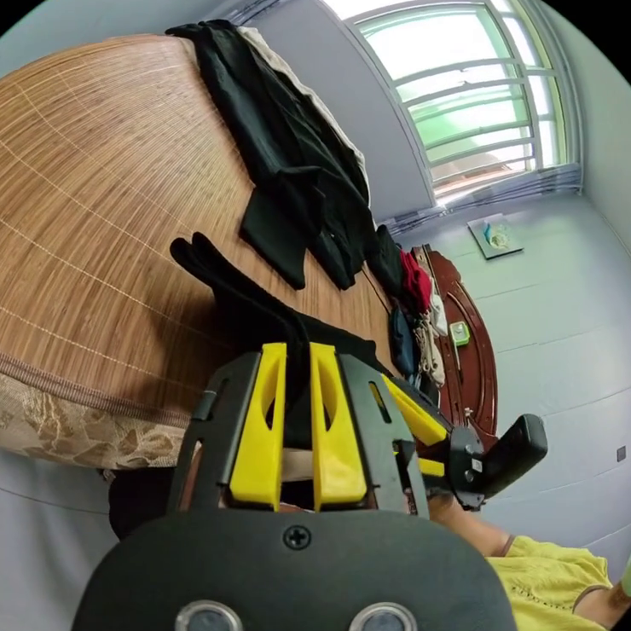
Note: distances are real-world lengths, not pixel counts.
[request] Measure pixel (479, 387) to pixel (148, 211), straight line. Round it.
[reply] ~2.60 metres
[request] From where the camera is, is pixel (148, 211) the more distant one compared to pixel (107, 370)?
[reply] Yep
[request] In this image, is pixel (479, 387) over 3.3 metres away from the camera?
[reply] Nope
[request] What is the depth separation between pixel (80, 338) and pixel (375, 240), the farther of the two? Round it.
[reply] ~0.98 metres
